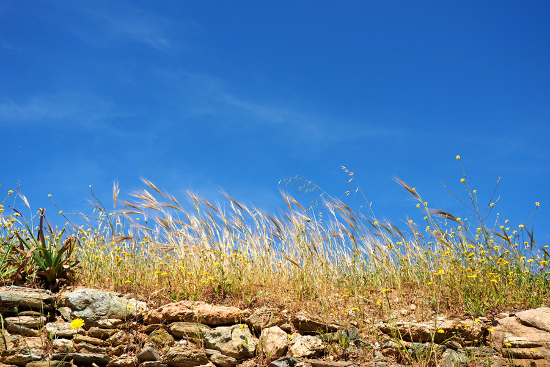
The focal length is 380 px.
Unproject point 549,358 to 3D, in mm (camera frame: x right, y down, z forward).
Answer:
(2653, 1695, 3723)

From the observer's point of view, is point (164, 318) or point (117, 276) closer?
point (164, 318)

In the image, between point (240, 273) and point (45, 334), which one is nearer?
point (45, 334)

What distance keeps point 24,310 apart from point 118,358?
54.7 inches

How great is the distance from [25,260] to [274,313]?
3087 millimetres

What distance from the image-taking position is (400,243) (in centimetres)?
548

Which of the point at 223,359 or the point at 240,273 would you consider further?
the point at 240,273

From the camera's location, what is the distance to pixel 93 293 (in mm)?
4305

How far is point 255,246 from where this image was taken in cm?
541

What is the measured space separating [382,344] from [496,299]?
1.64 metres

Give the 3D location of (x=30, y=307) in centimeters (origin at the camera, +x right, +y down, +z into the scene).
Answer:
(-266, 135, 419)

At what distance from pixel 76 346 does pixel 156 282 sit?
4.18 ft

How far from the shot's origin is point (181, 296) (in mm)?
4586

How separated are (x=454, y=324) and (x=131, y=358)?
10.6ft

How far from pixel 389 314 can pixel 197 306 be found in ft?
6.98

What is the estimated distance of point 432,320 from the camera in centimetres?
421

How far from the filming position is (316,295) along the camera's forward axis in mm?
4672

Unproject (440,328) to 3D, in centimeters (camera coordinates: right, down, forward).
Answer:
(170, 149, 395)

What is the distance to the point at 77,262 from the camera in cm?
496

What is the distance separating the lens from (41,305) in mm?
4125

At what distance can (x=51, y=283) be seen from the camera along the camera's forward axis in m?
4.71
